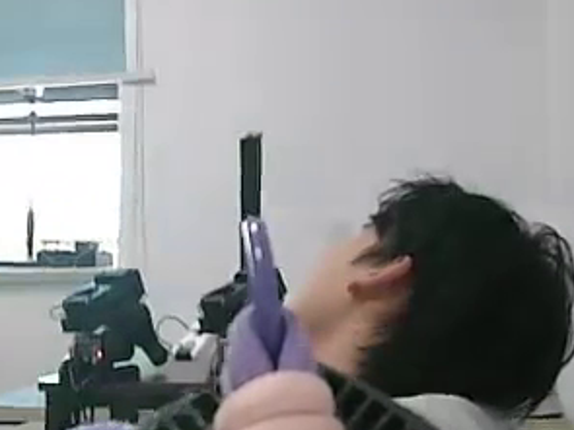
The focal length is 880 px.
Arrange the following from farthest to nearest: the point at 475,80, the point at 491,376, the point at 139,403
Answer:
the point at 475,80
the point at 139,403
the point at 491,376

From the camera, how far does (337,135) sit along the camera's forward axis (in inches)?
76.51

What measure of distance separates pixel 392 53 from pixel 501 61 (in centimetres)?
23.7

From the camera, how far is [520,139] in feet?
5.968

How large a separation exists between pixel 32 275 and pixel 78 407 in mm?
932

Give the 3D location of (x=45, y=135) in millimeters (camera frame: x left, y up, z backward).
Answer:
(572, 190, -2141)

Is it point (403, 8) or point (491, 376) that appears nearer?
point (491, 376)

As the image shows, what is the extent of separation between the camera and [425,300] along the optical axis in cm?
66.6

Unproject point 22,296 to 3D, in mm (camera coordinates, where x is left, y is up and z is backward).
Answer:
(610, -189, -2081)

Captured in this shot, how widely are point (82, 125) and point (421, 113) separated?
0.801 meters

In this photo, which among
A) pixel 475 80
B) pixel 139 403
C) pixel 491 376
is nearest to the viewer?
pixel 491 376

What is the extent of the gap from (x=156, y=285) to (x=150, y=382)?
859 mm

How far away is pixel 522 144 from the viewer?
1.817 meters

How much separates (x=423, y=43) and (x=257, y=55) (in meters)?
0.374

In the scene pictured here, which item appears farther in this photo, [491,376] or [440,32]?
[440,32]

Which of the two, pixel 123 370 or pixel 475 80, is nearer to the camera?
pixel 123 370

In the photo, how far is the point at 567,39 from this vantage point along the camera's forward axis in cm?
174.6

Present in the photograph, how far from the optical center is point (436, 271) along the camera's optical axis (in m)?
0.674

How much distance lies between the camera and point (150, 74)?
205.5 cm

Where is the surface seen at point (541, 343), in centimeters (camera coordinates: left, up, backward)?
(-19.6, -9.9, -66.3)

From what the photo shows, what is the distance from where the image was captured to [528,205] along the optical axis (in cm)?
180.4

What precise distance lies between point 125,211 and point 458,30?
2.788 ft

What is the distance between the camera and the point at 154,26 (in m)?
2.064
